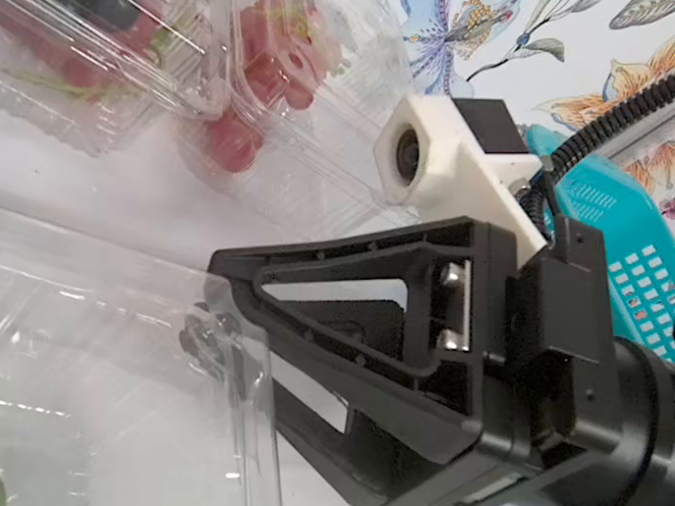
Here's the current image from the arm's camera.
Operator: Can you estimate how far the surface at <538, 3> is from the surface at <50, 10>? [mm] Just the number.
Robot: 474
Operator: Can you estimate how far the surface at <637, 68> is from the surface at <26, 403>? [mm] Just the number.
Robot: 689
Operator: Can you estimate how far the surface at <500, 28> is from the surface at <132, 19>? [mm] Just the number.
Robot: 437
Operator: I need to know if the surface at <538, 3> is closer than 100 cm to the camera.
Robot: Yep
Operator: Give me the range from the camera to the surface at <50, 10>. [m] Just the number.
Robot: 0.213
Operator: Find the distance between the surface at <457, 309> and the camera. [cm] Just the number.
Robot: 17.5
